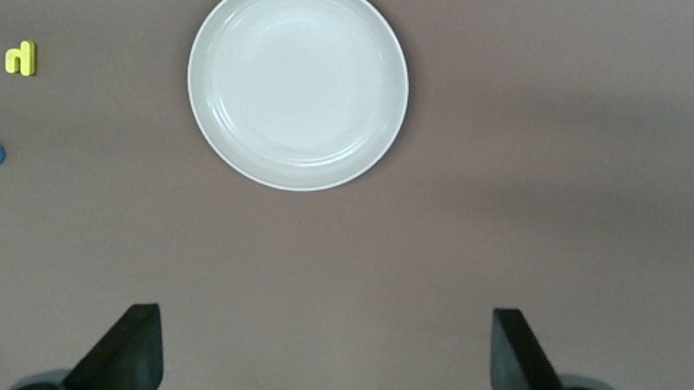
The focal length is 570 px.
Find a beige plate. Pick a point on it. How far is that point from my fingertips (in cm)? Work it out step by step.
Where the fingertips would meet: pixel (331, 320), depth ~ 16.4 cm
Beige plate: pixel (297, 83), depth ~ 52.6 cm
Ahead = object depth - fingertip depth = 52.6 - 16.4 = 36.2 cm
Right of the fingertips ~ -5.6 cm
Down from the fingertips ~ -9.0 cm
Total distance = sqrt(ahead**2 + right**2 + down**2) = sqrt(36.2**2 + (-5.6)**2 + (-9.0)**2) = 37.7 cm
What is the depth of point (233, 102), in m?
0.532
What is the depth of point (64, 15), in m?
0.522
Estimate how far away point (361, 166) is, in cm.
53.1
